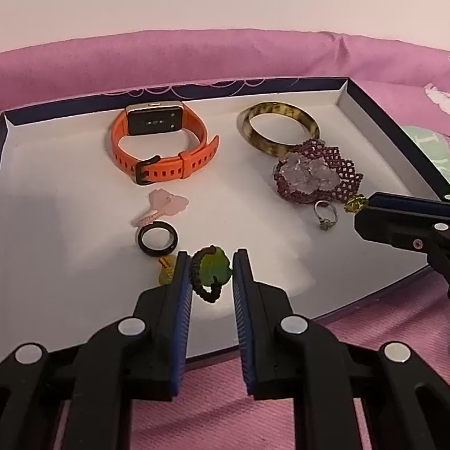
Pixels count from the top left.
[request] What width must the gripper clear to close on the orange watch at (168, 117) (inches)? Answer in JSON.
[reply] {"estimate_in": 2.6}
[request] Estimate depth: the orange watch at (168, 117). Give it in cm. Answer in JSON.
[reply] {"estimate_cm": 23.9}
